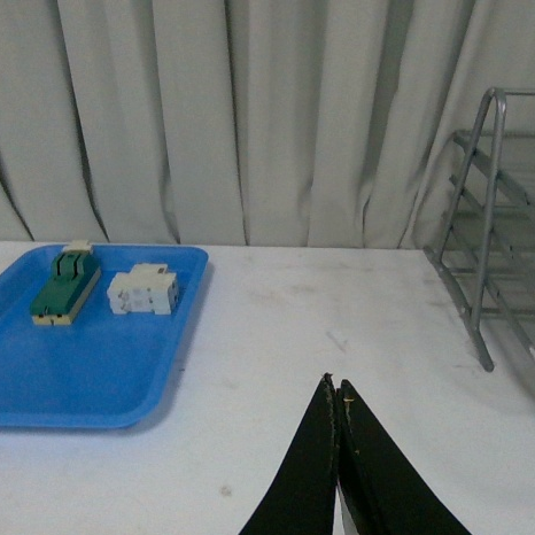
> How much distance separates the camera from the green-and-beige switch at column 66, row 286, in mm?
568 mm
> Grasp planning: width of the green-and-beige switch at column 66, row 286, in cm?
5.4 cm
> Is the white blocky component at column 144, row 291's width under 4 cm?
no
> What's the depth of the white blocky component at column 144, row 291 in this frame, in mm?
552 mm
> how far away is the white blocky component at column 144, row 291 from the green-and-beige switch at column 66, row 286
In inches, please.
4.1 in
